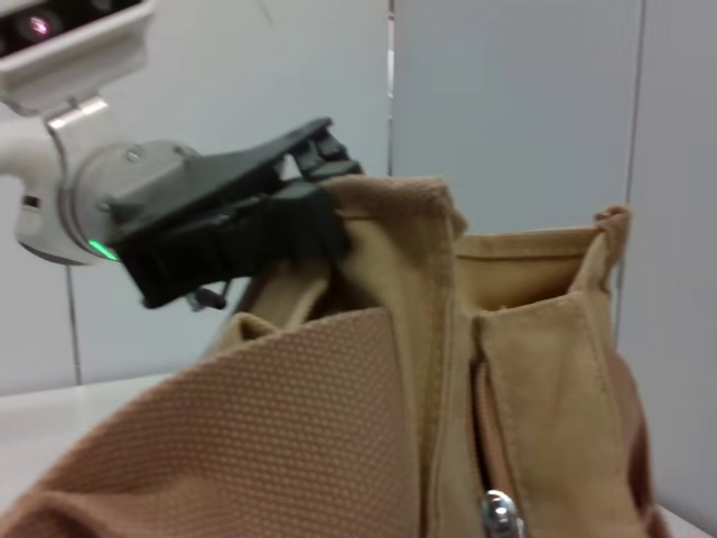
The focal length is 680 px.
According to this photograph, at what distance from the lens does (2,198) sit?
0.706 meters

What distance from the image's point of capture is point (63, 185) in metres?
0.314

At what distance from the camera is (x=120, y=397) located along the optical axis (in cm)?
73.9

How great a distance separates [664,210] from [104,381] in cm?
61.6

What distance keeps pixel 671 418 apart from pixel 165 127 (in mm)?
599

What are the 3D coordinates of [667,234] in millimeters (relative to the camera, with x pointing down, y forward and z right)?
(-30, 563, 248)

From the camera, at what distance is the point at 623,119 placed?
590mm

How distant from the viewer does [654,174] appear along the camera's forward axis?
0.567m

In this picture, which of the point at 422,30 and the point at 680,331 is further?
the point at 422,30

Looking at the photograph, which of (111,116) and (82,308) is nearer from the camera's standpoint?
(111,116)

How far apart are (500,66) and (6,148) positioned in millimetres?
496

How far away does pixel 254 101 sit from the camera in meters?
0.820

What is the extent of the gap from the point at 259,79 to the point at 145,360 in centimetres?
36.1

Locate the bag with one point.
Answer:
[336,426]

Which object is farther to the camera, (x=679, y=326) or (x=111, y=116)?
(x=679, y=326)

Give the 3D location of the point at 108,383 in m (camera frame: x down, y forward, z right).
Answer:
(0.129, 0.779, -0.294)

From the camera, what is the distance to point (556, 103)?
0.657m

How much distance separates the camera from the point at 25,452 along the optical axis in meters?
0.612
